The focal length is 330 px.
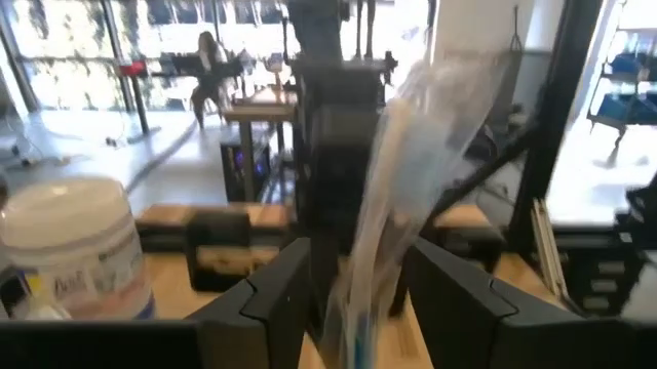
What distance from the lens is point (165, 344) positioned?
1.39 inches

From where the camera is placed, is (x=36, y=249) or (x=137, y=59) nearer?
(x=36, y=249)

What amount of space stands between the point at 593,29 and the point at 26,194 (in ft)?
2.315

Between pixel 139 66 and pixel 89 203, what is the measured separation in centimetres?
457.9

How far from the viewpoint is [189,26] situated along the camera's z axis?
4.031 meters

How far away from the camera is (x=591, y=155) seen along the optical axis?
12.142 ft

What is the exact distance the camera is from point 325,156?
18.1 centimetres

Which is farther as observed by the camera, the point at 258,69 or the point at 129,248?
the point at 258,69

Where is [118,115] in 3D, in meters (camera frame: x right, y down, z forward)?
(-2.824, -0.968, 4.388)

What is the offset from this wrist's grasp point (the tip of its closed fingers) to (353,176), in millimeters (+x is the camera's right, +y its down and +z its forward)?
(3, -25, 81)

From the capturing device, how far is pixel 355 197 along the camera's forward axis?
19.8 cm

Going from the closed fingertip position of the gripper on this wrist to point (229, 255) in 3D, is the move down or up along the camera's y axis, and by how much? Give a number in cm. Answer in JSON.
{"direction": "down", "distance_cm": 2.1}

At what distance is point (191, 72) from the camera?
159.89 inches

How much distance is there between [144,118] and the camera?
4.292 meters

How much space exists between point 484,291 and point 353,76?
0.596 ft

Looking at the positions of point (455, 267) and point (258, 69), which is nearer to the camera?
point (455, 267)

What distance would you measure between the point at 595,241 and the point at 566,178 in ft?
10.246

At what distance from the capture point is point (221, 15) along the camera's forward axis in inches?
155.33

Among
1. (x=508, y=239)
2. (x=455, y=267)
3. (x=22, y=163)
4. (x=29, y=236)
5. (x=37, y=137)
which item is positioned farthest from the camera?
(x=37, y=137)

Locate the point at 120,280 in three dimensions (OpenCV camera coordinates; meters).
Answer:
(-0.223, 0.098, 0.349)

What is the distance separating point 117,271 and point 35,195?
10.7 centimetres

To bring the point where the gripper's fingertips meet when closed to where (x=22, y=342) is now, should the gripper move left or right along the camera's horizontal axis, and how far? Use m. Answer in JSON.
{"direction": "left", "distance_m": 0.043}

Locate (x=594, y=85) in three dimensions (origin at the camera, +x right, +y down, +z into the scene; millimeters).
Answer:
(3021, -1171, 3755)

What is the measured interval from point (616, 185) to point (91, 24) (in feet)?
19.575

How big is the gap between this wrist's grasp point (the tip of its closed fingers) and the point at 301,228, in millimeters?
89

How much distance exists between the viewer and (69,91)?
4272 mm

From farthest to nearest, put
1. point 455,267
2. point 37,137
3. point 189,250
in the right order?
point 37,137
point 189,250
point 455,267
